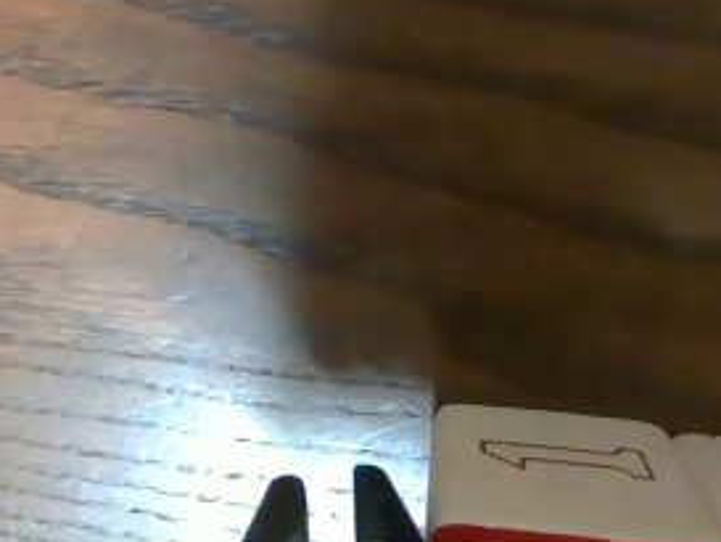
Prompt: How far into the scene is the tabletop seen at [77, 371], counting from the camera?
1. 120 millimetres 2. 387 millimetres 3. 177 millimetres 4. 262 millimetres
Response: 1

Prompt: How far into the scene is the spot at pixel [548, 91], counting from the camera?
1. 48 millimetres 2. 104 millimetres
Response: 2

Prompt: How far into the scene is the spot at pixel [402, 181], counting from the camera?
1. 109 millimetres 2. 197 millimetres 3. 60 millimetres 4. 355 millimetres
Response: 1

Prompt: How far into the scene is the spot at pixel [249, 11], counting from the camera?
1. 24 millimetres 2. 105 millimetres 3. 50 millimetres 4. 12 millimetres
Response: 2

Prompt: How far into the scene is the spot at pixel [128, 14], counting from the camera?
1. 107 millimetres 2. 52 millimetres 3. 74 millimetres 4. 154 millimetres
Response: 1

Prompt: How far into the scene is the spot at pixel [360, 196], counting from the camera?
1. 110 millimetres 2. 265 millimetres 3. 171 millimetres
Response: 1

